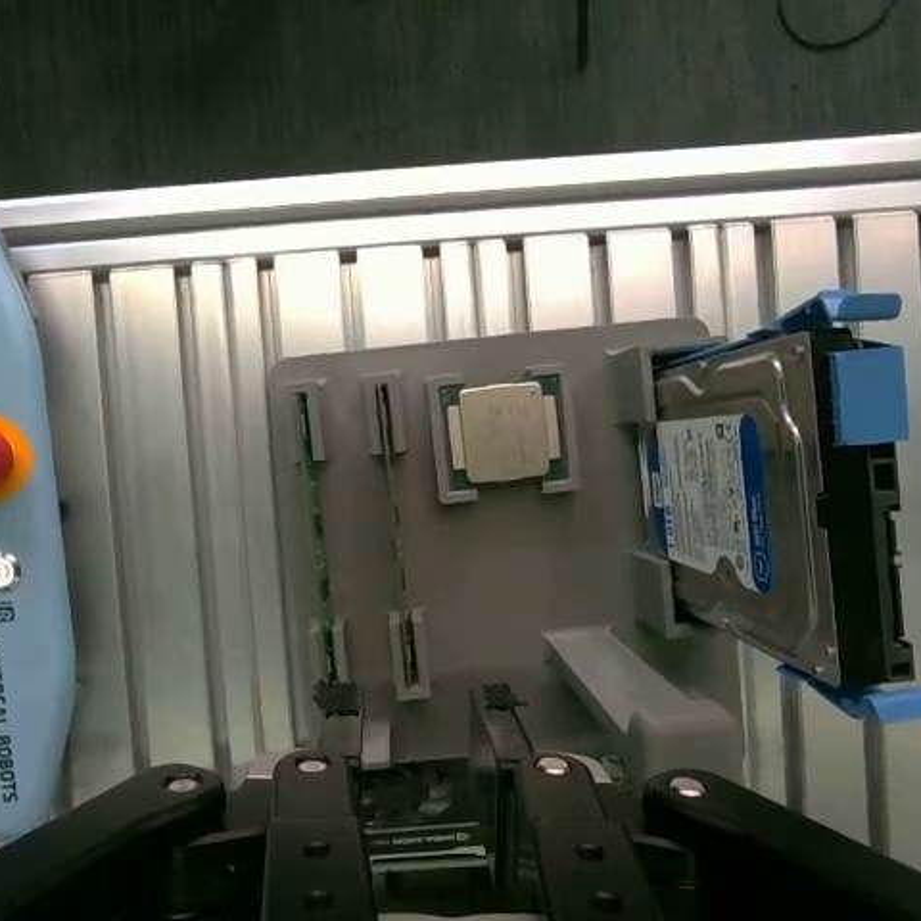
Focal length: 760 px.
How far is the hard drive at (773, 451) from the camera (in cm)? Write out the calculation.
Physical span ≈ 10.3 cm
Edges: (771, 330), (779, 658)
Apparent span = √((779 − 771)² + (658 − 330)²) = 328 px
Depth = focal length × physical span ÷ apparent span = 760 × 10.3 ÷ 328 = 23.9 cm
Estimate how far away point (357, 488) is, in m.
0.356
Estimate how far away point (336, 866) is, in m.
0.080
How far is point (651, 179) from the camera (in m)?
0.361
